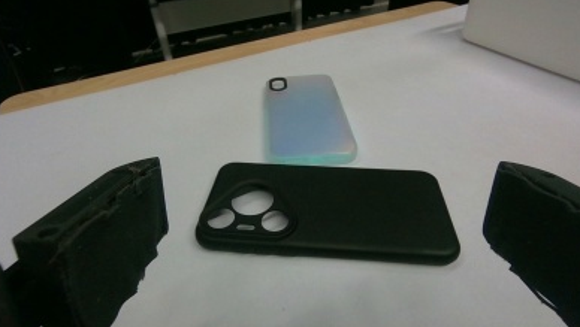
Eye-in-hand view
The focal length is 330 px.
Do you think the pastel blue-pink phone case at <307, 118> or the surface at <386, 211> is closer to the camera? The surface at <386, 211>
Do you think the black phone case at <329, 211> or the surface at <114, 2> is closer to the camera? The black phone case at <329, 211>
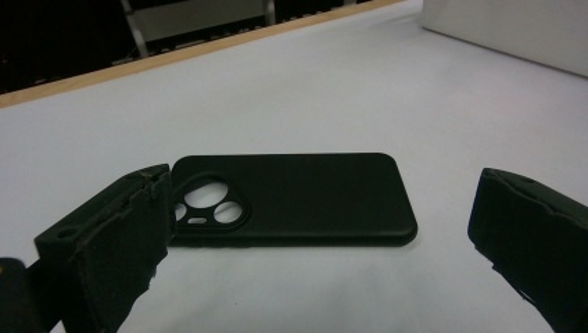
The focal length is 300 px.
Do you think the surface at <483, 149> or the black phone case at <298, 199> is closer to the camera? The black phone case at <298, 199>
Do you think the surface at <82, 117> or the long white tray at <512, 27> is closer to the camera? The surface at <82, 117>
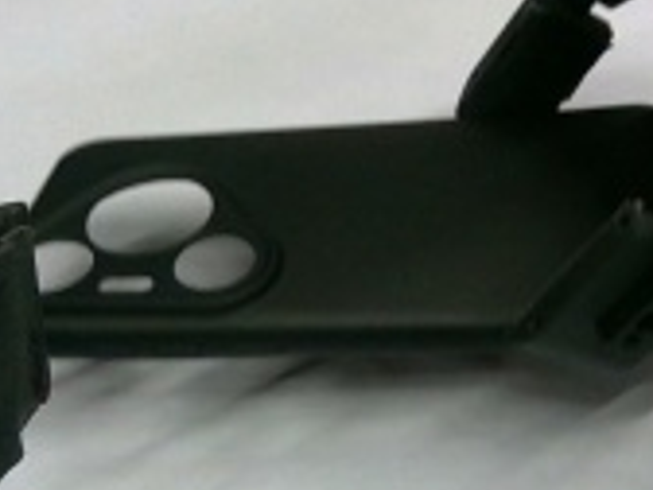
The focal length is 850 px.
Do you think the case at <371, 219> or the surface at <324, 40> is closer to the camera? The case at <371, 219>
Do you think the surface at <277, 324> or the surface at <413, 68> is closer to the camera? The surface at <277, 324>
